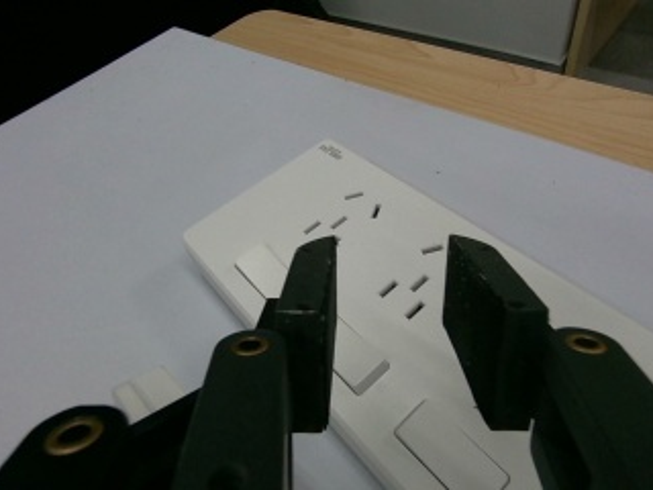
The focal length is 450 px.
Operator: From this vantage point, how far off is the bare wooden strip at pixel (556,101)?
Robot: I'd estimate 27.6 centimetres.
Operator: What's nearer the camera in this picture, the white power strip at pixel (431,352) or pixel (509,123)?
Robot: The white power strip at pixel (431,352), I think.
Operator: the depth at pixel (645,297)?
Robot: Close to 15.9 centimetres.
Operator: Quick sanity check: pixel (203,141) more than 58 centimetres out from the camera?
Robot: No
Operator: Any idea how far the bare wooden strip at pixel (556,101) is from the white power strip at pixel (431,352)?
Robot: roughly 22.0 centimetres
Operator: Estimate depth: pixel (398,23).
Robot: About 142.3 centimetres from the camera.
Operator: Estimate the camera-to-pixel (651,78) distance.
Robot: Maybe 118.2 centimetres.
